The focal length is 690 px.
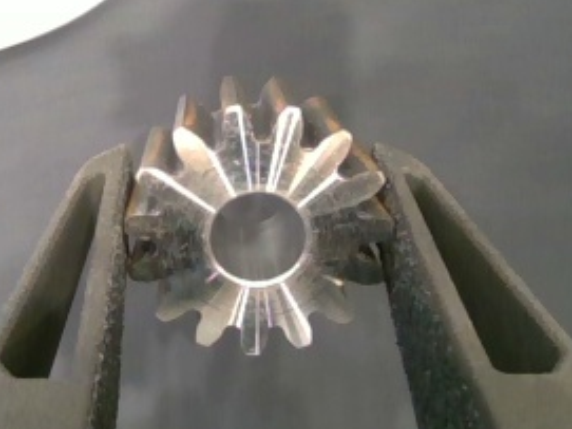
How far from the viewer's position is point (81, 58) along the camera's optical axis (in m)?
0.169

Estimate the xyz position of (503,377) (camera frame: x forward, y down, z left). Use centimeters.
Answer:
(7.9, 1.8, -2.3)

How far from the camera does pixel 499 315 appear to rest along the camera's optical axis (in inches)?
3.68

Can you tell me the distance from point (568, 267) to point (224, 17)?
0.109 metres

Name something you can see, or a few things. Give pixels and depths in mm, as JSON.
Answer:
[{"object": "smaller gear", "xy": [254, 233], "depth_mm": 104}]

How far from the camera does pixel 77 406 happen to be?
69 mm

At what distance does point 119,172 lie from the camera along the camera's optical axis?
107mm

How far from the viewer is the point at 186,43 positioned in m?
0.170

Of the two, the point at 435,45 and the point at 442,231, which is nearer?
the point at 442,231

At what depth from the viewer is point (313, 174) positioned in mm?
102

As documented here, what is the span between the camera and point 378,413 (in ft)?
0.647

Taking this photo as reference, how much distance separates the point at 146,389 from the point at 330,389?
51 mm

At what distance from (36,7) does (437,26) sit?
9.8 centimetres

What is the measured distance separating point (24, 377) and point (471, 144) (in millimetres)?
133

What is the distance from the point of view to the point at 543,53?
176mm

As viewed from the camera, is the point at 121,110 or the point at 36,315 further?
the point at 121,110

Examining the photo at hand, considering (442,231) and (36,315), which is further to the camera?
(442,231)

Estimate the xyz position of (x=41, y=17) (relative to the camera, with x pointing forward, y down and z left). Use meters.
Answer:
(0.159, -0.048, 0.060)
